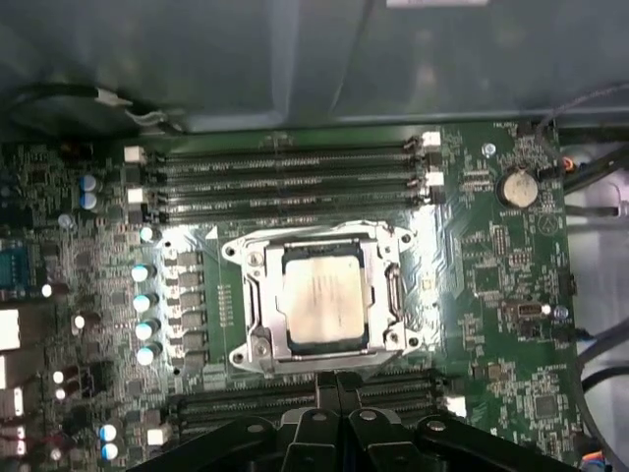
**Question:** distance from camera to the green motherboard at [491, 296]? Answer in a sentence.
**Answer:** Its depth is about 8.5 inches.

**Question:** How far is the green motherboard at [491, 296] from the cpu cover at [385, 246]? Tell me briefly.
**Answer:** roughly 2.7 inches

**Question:** Under 10 inches from the camera, the spot at pixel [291, 107]?
**Answer:** Yes

**Question:** Would you say the spot at pixel [423, 273] or the spot at pixel [153, 438] is farther from the camera? Answer in a sentence.
**Answer:** I'd go with the spot at pixel [423, 273].

**Question:** What is the depth value of the cpu cover at [385, 246]? Answer in a sentence.
**Answer:** It's roughly 8.1 inches from the lens.

**Question:** Tell me the distance between the spot at pixel [282, 357] and the spot at pixel [153, 438]. Tell me briefly.
**Answer:** Estimated: 2.8 inches.

